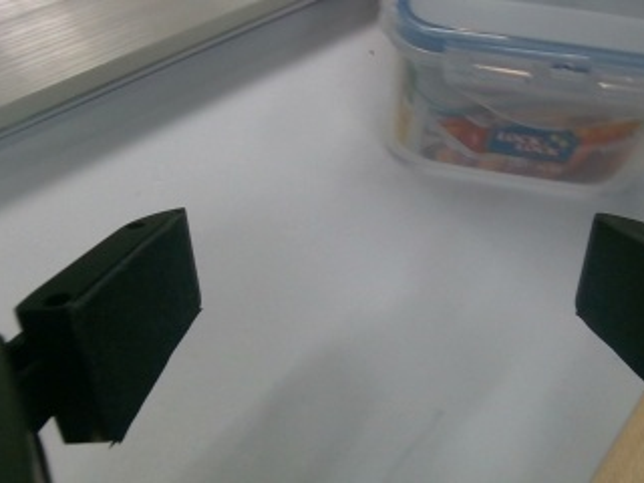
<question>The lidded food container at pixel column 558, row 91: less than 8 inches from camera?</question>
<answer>yes</answer>
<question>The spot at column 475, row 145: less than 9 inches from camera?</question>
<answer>yes</answer>
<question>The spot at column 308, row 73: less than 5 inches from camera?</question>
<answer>no</answer>
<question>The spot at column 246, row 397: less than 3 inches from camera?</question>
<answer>no</answer>
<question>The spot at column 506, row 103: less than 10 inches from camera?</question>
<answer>yes</answer>
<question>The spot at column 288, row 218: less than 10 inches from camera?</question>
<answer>yes</answer>
